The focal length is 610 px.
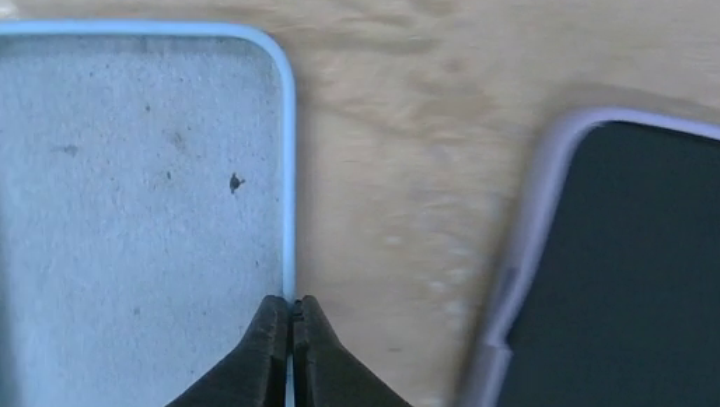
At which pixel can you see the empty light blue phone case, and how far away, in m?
(118, 216), 0.140 m

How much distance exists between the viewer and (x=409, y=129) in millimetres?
154

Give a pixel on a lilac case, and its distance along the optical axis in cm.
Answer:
[645, 280], 16.5 cm

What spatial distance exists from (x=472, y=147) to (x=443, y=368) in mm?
61

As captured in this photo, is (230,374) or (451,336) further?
(451,336)

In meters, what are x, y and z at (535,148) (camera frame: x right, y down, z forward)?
(0.044, -0.014, 0.163)

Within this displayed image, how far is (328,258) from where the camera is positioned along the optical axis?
156mm

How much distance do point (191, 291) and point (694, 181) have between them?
12.9 cm

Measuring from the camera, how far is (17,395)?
0.469ft

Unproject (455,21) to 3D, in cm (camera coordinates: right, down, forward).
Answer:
(2.2, -4.3, 15.1)

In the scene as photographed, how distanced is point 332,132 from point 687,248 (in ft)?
0.319

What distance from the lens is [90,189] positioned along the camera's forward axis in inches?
5.42

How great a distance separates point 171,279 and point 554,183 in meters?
0.097

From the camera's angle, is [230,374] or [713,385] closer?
[230,374]

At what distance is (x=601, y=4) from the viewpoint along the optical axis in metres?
0.159

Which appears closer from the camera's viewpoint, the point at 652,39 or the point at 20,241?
the point at 20,241

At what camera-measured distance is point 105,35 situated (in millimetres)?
133

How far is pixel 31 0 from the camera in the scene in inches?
5.05

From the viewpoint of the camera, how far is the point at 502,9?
153 mm
